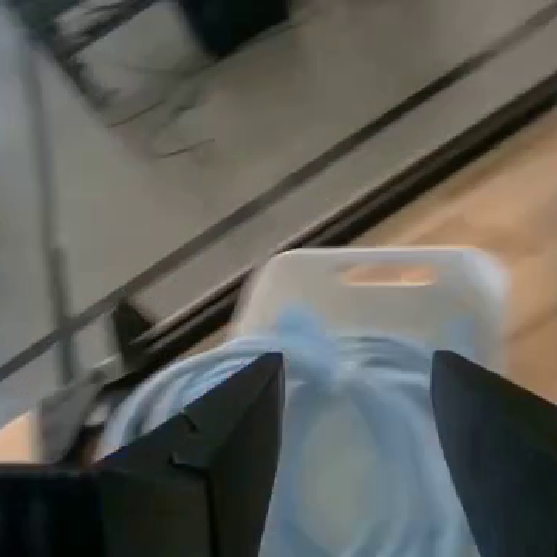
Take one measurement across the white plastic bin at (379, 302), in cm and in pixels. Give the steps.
True span ≈ 14.3 cm
Edges: (249, 282), (506, 309)
Span in pixels = √((506 - 249)² + (309 - 282)²) = 258 px
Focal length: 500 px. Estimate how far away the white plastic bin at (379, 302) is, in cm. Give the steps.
Distance = focal length × true span / span in pixels = 500 × 14.3 / 258 = 27.7 cm
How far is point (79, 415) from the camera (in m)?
0.37
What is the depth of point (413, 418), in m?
0.25
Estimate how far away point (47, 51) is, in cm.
256.0
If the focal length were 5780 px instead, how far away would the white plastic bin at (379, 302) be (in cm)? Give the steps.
Distance = focal length × true span / span in pixels = 5780 × 14.3 / 258 = 320.4 cm
